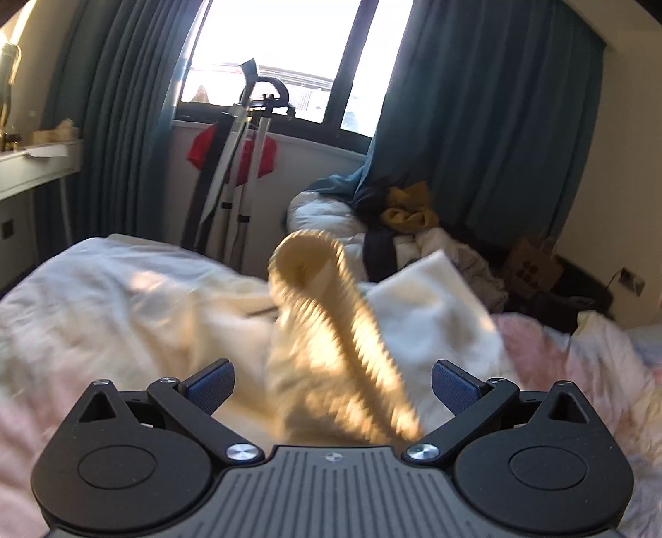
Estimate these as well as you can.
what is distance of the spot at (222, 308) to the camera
0.346 m
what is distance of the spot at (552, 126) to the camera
1.447 m
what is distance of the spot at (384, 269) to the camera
1.121 m
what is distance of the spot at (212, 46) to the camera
1.286 m
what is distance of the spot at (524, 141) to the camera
1.512 m
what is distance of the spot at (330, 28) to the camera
1.348 m
